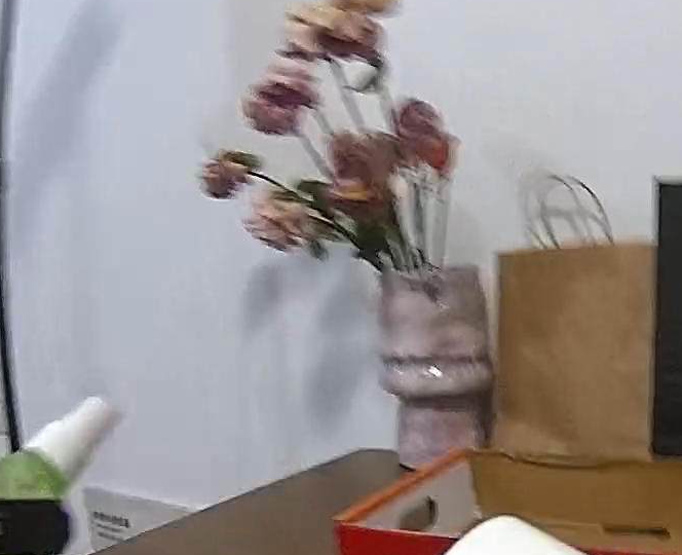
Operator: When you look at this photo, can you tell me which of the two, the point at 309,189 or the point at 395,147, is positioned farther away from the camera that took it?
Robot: point at 309,189
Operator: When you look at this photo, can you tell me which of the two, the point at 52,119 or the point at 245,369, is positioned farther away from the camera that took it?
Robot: point at 52,119
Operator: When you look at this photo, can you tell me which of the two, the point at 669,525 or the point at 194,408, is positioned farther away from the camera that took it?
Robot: point at 194,408
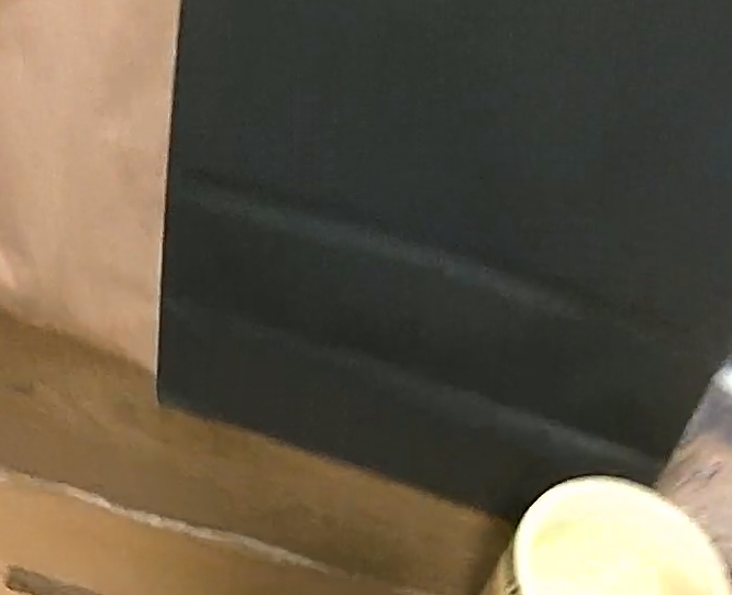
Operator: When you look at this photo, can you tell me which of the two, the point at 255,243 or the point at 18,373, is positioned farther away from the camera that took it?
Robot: point at 18,373
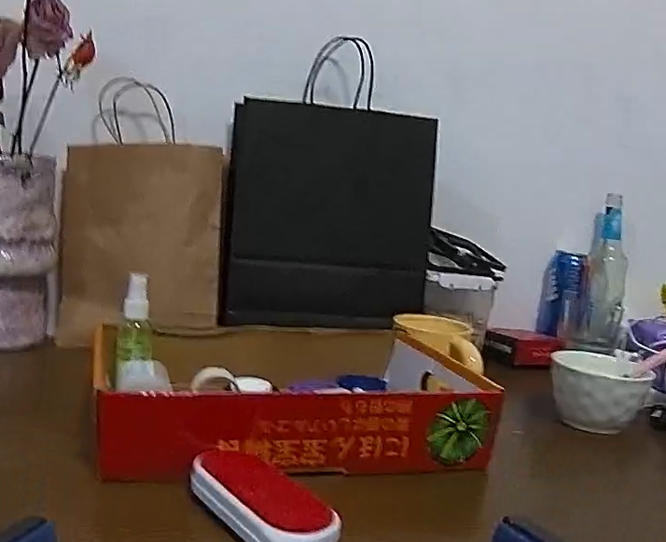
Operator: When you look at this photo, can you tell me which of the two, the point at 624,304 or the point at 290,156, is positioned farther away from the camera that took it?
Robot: point at 624,304
